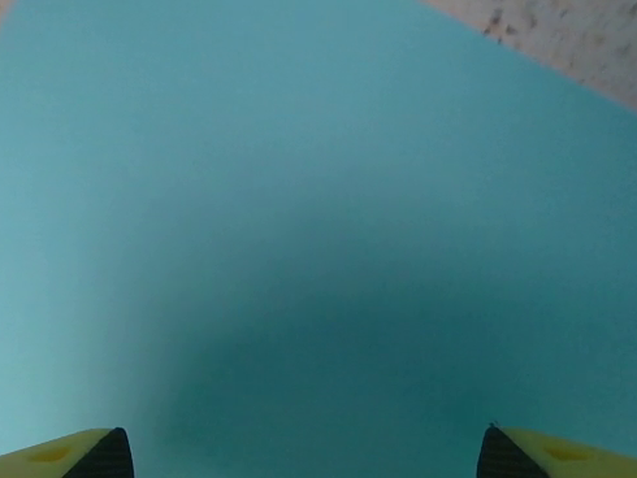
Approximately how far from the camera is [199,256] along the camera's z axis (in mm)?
110

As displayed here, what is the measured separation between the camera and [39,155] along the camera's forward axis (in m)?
0.114

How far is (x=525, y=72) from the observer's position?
114 mm

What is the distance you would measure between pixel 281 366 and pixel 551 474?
0.055 m

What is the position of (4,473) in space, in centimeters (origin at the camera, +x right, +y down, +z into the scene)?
(-4.6, 3.4, 7.0)

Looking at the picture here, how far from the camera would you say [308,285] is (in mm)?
109

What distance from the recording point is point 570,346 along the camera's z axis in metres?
0.107

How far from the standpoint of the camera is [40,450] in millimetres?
78

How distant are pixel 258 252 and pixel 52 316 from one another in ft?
0.157

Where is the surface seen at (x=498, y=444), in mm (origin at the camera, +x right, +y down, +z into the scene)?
(30, 35, 85)

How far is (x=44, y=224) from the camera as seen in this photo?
11.2 cm

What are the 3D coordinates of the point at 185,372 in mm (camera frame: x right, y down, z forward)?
(-29, 29, 107)

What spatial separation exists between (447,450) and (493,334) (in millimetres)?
26

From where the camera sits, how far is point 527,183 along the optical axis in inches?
4.38

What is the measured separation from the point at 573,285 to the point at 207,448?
8.5cm

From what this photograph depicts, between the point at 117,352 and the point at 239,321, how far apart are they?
2.8 centimetres

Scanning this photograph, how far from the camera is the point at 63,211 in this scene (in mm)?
112
